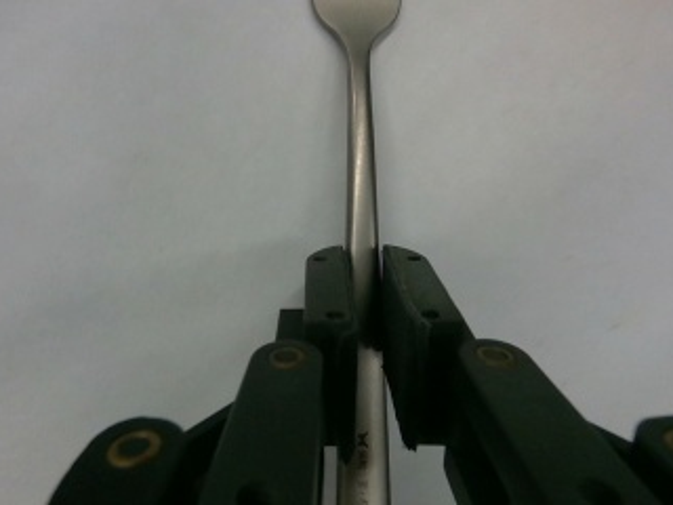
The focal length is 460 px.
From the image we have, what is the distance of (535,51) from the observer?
12.3 centimetres

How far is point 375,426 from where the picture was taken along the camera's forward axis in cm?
9.0

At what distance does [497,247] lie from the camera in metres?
0.123

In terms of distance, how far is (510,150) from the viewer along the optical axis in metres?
0.123

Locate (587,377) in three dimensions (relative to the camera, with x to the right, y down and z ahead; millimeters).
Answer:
(70, 35, 128)

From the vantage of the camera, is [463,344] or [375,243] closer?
[463,344]

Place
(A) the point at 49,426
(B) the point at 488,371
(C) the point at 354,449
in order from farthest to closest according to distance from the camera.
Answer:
(A) the point at 49,426, (C) the point at 354,449, (B) the point at 488,371

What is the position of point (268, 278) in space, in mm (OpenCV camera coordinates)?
(-17, 7, 115)

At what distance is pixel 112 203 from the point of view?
4.31 inches

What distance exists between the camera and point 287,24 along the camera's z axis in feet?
0.374

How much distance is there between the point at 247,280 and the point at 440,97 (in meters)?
0.069

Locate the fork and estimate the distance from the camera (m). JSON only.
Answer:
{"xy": [362, 179], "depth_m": 0.112}

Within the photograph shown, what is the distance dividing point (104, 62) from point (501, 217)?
108 mm

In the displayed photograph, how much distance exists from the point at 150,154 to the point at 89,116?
1.7 cm

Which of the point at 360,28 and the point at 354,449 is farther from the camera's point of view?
the point at 360,28

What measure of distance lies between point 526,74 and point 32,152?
0.127m

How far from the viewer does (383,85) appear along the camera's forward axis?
118 mm

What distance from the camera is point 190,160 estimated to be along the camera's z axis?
0.367ft
